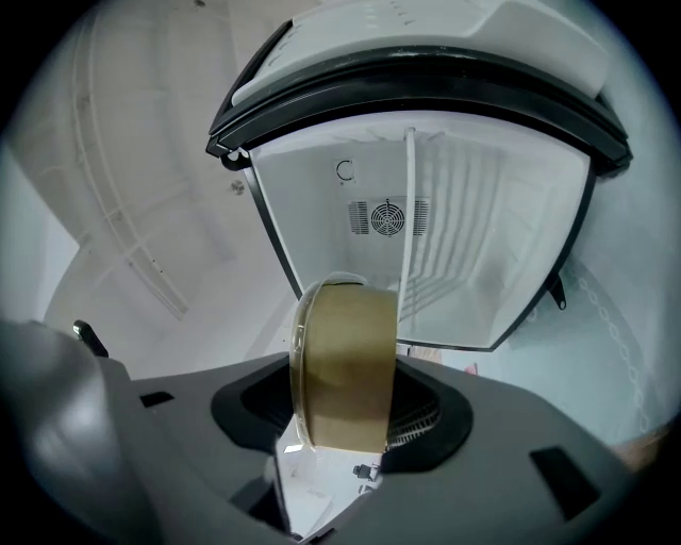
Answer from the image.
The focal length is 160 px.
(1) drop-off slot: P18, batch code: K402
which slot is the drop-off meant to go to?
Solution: the drop-off slot is P18.
(2) What's the depth to the fridge near x=426, y=214? In millimetres, please. Return JSON.
Solution: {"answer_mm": 334}
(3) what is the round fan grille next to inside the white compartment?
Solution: it's next to slotted vents, with one set on each side.
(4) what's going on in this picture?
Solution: a fisheye view from a gripper shows it holding a tan, rounded item in clear wrapping in front of an open white compartment with a black rim and a vent inside.
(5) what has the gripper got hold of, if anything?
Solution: a tan item in clear plastic
